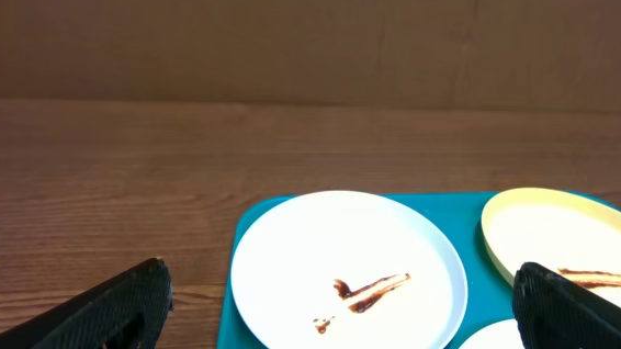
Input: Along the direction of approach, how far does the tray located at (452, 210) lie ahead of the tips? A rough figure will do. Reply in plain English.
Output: Along where the gripper points, the separation between its tips and the tray located at (452, 210) is 10 inches.
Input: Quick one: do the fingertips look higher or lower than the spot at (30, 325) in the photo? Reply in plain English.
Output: The fingertips are higher in the photo.
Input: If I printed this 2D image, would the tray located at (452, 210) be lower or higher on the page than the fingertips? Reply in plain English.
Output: In the 2D image, the tray located at (452, 210) appears higher than the fingertips.
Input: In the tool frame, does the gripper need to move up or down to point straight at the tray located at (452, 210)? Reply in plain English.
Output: In the gripper frame, the vertical direction toward the tray located at (452, 210) is down.
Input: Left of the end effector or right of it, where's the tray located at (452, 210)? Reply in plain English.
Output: Horizontally, the tray located at (452, 210) is offset from the gripper to the right.
